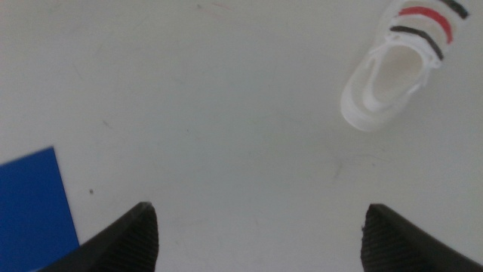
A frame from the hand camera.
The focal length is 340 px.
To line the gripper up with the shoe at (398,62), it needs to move 10 cm right.
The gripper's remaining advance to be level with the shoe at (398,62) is 13 cm.
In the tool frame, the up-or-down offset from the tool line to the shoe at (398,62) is 4 cm up.
